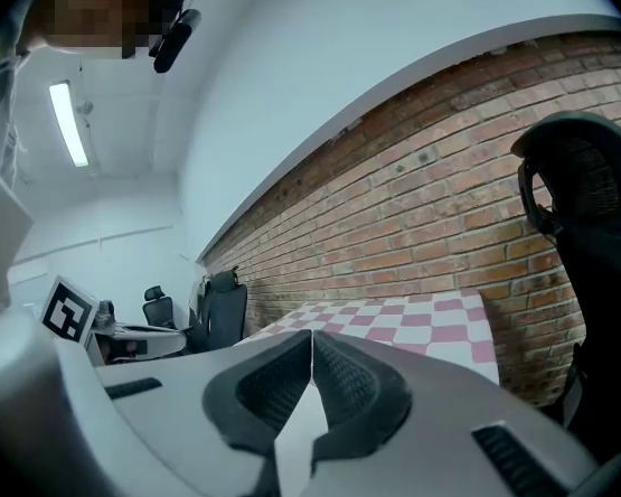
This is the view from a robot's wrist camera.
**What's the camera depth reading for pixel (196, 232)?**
About 197.0 cm.

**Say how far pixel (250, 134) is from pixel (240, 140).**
About 12.1 cm.

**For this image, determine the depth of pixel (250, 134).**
About 79.1 cm.

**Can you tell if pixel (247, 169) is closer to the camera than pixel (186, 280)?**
Yes.

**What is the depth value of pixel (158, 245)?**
About 219.1 cm.

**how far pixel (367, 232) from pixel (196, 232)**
About 218.5 cm.

